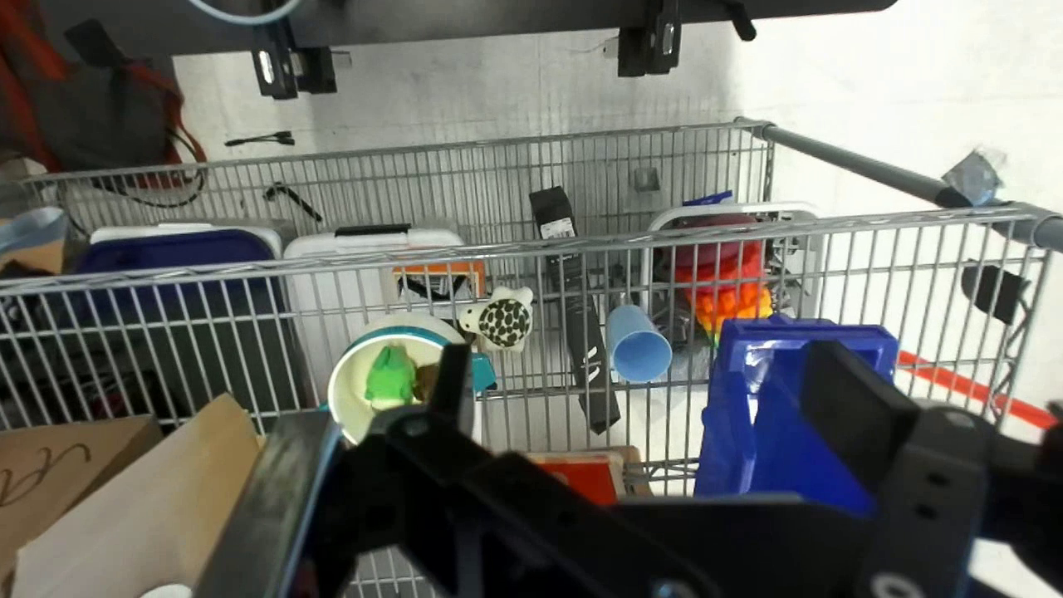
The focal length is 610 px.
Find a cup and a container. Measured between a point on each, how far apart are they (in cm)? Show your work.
Cup: at (639, 345), depth ≈ 53.6 cm
Container: at (731, 449), depth ≈ 50.0 cm
Gap across the image ≈ 10.8 cm
Depth gap = 53.6 - 50.0 = 3.6 cm
Distance = √(gap across the image² + depth gap²) = √(10.8² + 3.6²) = 11.4 cm
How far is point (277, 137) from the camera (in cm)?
120.2
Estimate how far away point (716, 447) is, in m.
0.544
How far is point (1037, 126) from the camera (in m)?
1.297
